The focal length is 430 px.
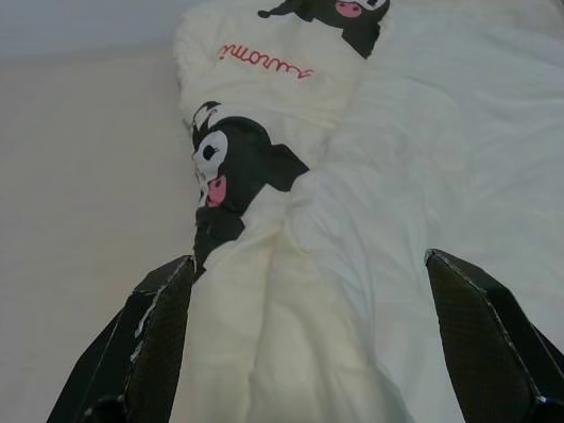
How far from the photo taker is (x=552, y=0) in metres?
0.646

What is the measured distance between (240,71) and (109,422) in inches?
22.18

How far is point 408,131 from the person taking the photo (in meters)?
0.484

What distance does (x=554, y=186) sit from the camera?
0.417m

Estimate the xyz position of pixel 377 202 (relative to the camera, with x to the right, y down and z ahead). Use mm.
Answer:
(90, -9, 410)

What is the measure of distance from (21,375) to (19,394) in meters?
0.017

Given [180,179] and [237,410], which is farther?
[180,179]

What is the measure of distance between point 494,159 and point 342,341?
0.329 m

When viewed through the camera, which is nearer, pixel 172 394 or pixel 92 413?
pixel 92 413

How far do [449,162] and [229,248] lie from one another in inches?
9.70

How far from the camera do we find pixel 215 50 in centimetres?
61.7

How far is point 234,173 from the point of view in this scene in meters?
0.438

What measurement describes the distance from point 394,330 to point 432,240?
10.3cm

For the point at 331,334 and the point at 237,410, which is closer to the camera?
the point at 331,334

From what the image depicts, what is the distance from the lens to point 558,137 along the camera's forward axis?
0.457m

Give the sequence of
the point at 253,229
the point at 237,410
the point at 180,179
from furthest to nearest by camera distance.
the point at 180,179, the point at 253,229, the point at 237,410

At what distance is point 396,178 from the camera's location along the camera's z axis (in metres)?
0.434

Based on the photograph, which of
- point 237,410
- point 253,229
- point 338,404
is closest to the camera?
point 338,404

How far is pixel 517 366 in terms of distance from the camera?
0.243ft

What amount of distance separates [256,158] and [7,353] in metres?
0.287

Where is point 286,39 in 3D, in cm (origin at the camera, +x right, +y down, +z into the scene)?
(0.6, -25.2, 63.0)

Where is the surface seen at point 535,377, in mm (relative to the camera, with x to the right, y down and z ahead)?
(41, 27, 71)

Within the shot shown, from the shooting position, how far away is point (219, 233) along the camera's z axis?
40.6 centimetres
